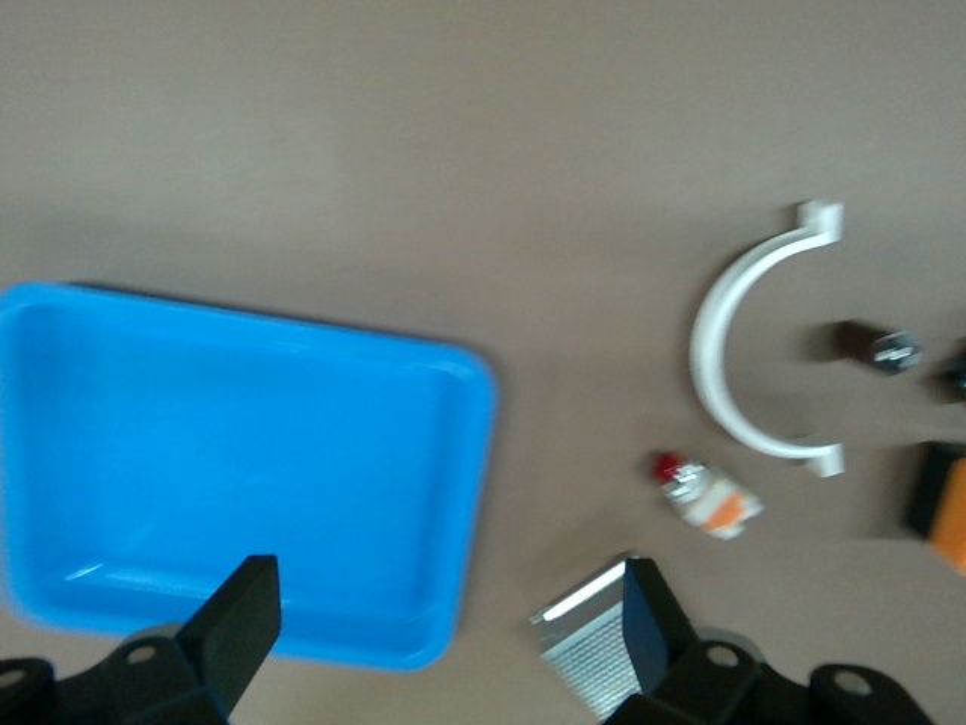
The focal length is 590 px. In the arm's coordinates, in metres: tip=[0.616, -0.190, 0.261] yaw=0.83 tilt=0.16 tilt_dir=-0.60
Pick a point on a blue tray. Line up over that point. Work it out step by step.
Blue tray: pixel (186, 438)
Going straight down, the gripper lands at: (463, 377)
Error right in the image: about -0.204 m
Error up in the image: about -0.048 m
Image right, in the arm's axes = (cos(yaw), sin(yaw)) = (cos(0.83), sin(0.83)) = (0.675, 0.738)
Image up, in the arm's axes = (-sin(yaw), cos(yaw)) = (-0.738, 0.675)
Move = error right * image right + error up * image up = -0.204 * (0.675, 0.738) + (-0.048) * (-0.738, 0.675) = (-0.102, -0.183) m
Goal = tip + move = (0.616, -0.190) + (-0.102, -0.183) = (0.514, -0.373) m
Length of the move = sqrt((-0.102)^2 + (-0.183)^2) = 0.210 m
Lined up to begin with (within 0.02 m)? 0.210 >= 0.02, so no
